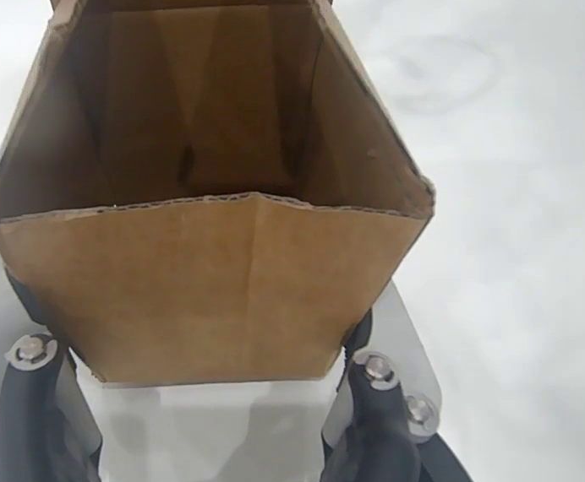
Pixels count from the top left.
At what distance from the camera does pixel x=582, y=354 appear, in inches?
6

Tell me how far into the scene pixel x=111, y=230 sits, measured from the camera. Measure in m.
0.07

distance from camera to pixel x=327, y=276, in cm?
9

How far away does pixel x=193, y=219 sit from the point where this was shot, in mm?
72

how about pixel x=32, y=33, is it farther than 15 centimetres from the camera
Yes.

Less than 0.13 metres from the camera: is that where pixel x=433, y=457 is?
Yes.

